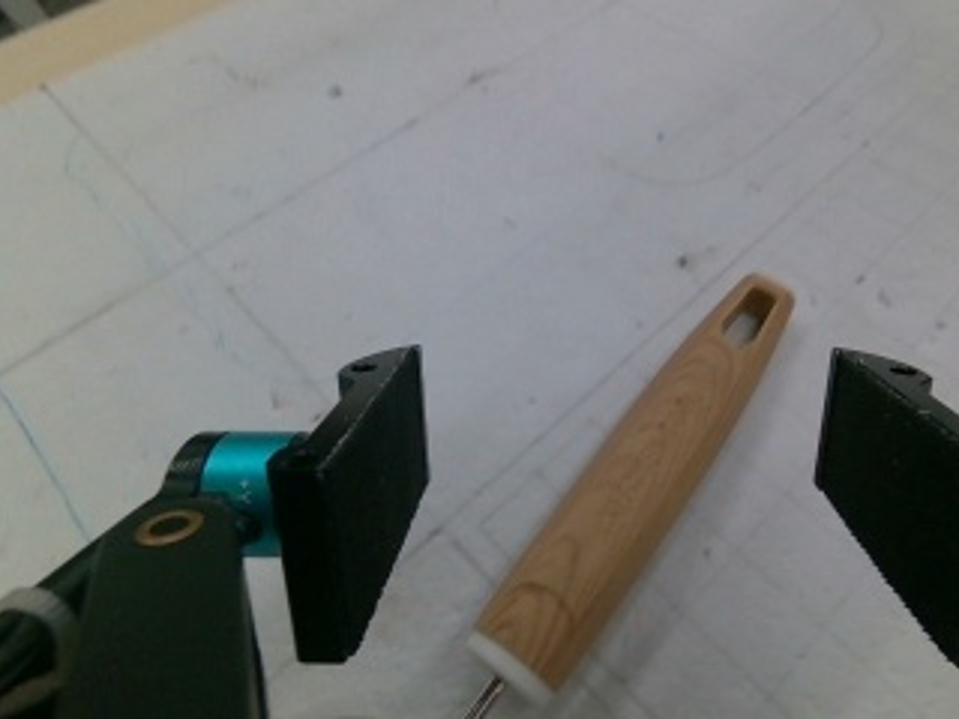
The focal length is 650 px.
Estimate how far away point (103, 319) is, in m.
0.195
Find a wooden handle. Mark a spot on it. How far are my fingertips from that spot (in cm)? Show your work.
Where the fingertips would meet: pixel (616, 402), depth ≈ 11.4 cm
Wooden handle: pixel (642, 483), depth ≈ 14.3 cm
Ahead = object depth - fingertip depth = 14.3 - 11.4 = 2.9 cm
Right of the fingertips ≈ 0.8 cm
Down from the fingertips ≈ 2.0 cm
Distance = √(ahead² + right² + down²) = √(2.9² + 0.8² + 2.0²) = 3.6 cm
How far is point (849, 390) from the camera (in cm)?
10.2
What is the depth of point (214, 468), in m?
0.078
